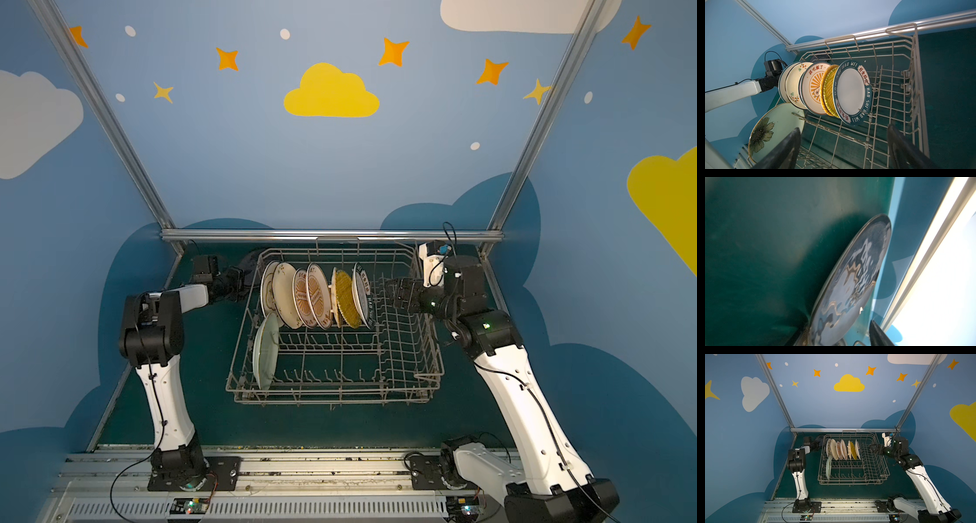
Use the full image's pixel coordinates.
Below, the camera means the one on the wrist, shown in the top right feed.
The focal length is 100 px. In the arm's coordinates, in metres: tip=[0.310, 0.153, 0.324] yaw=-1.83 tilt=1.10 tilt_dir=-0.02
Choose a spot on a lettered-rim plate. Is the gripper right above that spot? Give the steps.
Lettered-rim plate: pixel (850, 93)
Where the gripper would land: (876, 140)
Offset right in the picture ≈ -0.051 m
Offset up in the picture ≈ 0.125 m
Picture right, in the arm's axes = (cos(yaw), sin(yaw)) = (cos(-1.83), sin(-1.83)) = (-0.256, -0.967)
Picture up, in the arm's axes = (-sin(yaw), cos(yaw)) = (0.967, -0.256)
Move = offset right × picture right + offset up × picture up = -0.051 × (-0.256, -0.967) + 0.125 × (0.967, -0.256) = (0.134, 0.017) m
New position = tip + move = (0.310, 0.153) + (0.134, 0.017) = (0.444, 0.170) m
Length of the move = √(0.134² + 0.017²) = 0.135 m
Lined up (within 0.02 m)? 0.135 ≥ 0.02, so no
